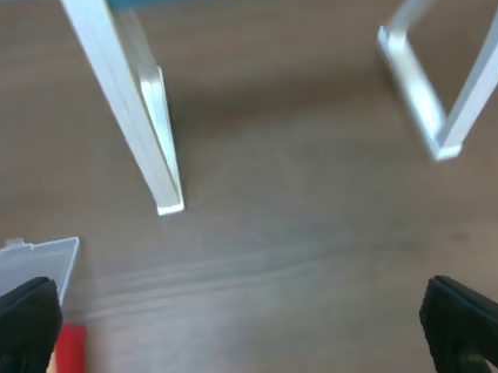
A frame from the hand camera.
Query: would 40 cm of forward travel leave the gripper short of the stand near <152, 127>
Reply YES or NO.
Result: NO
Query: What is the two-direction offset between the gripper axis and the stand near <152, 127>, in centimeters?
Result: The sideways and vertical offset from the gripper's axis to the stand near <152, 127> is 6.9 cm to the left and 3.6 cm down.
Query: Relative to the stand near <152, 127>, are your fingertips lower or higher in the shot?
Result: In the shot, the fingertips appear lower than the stand near <152, 127>.
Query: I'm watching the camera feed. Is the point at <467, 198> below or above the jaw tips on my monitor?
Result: In the frame, the point at <467, 198> is above the jaw tips.
